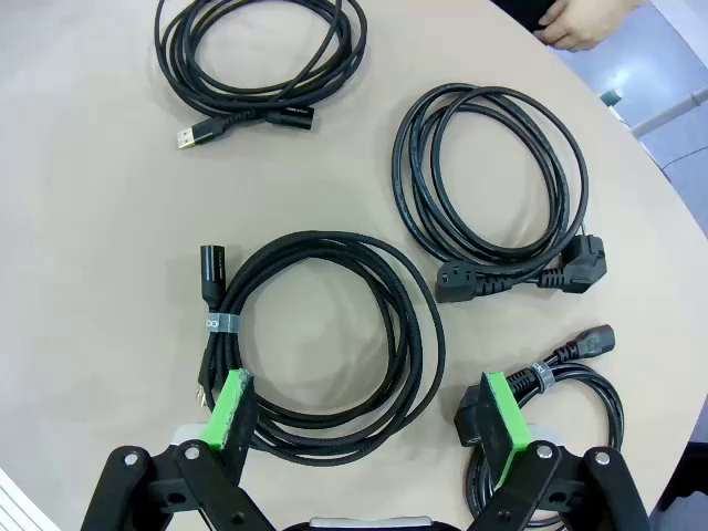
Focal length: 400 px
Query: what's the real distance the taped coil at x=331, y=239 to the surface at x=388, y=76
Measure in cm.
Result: 14.3 centimetres
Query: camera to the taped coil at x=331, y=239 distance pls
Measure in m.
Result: 0.234 metres
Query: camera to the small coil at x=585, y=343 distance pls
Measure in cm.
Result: 27.0 centimetres
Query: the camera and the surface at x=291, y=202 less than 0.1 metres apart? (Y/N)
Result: N
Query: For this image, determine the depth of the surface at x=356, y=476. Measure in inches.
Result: 9.6 inches
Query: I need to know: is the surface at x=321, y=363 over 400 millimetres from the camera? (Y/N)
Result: N
